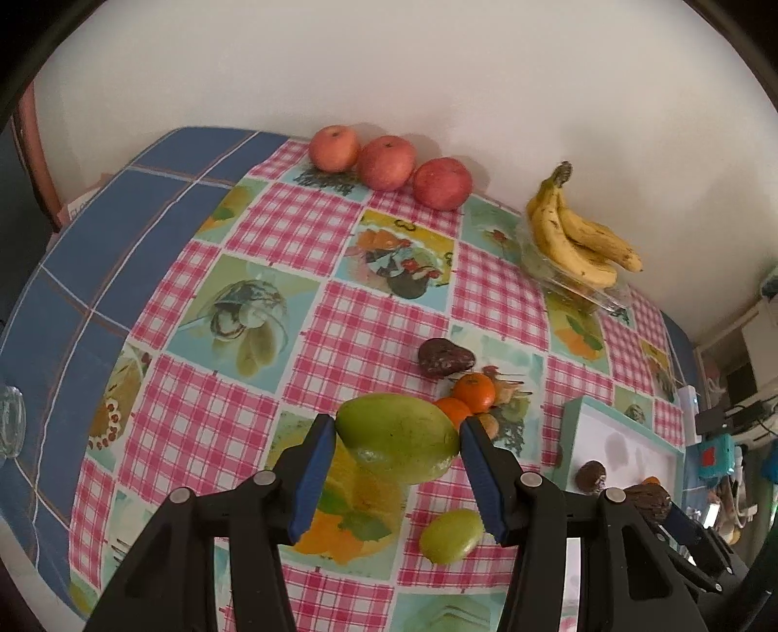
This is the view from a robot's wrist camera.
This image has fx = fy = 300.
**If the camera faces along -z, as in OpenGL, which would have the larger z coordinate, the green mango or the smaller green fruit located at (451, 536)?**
the green mango

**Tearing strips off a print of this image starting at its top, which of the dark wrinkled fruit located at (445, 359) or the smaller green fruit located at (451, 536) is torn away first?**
the dark wrinkled fruit

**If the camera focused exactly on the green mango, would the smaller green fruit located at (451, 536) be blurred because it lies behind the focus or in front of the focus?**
behind the focus

